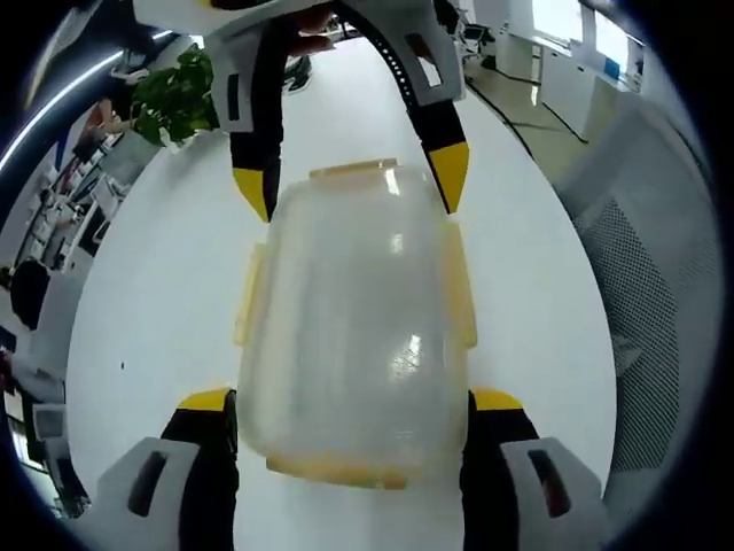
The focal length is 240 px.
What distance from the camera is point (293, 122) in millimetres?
393

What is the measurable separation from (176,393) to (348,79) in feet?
2.353

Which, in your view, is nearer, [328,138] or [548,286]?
[548,286]

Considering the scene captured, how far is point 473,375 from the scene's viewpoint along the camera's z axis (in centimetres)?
14.7

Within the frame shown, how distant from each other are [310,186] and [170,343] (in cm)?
25.0

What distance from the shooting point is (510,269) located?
17.4 cm

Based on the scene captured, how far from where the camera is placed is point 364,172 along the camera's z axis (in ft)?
0.522

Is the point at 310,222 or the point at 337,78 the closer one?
the point at 310,222

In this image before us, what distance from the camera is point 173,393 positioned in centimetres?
19.0

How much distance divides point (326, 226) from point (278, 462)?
0.457 ft

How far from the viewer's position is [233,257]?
0.822 ft

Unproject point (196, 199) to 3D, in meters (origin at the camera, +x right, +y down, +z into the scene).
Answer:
(-0.299, -0.144, 0.350)

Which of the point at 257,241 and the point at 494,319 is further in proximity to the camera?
the point at 257,241

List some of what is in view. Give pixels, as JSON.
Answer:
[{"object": "green leafy plant", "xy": [172, 98]}, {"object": "white desk", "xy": [149, 299]}, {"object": "grey mesh office chair", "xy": [654, 287]}, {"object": "clear plastic food container", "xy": [356, 321]}]

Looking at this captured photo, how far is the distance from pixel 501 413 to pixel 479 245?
0.493 feet

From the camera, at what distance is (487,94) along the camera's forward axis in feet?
5.676

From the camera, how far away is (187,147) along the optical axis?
0.564 meters

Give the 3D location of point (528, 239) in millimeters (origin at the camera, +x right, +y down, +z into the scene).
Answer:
(151, -36, 181)
